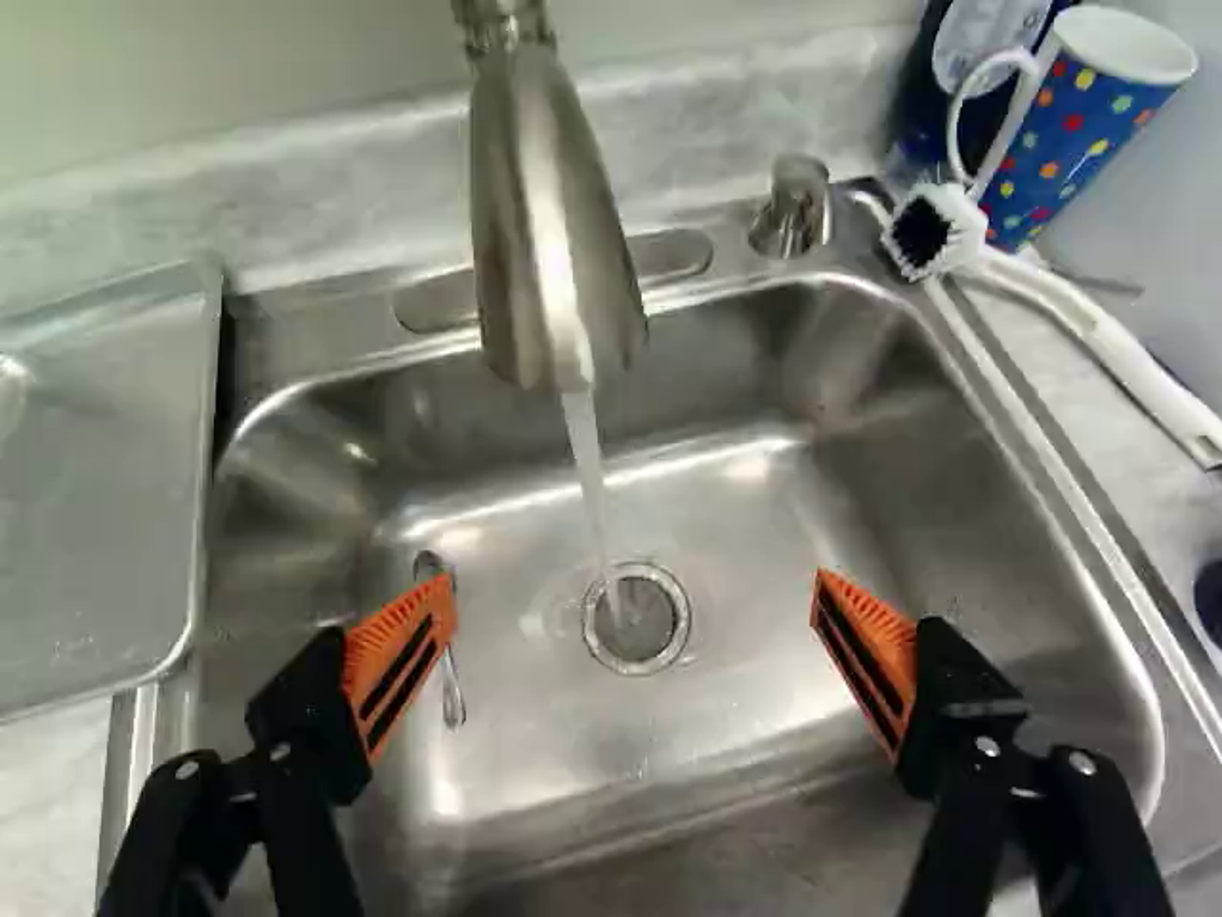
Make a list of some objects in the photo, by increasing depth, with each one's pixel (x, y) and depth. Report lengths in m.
metal faucet: [560, 306], 0.119 m
blue polka dot mug: [1098, 75], 0.252 m
dish soap bottle: [953, 37], 0.312 m
white dish brush: [936, 230], 0.332 m
metal sink drain: [653, 629], 0.462 m
stainless steel sink: [776, 423], 0.509 m

